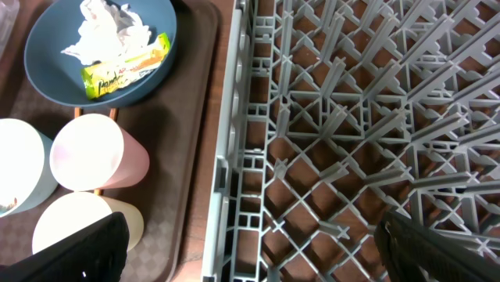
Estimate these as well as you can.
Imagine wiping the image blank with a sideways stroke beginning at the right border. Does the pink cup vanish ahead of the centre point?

no

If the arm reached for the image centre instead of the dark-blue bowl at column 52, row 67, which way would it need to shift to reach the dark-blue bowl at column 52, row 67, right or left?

left

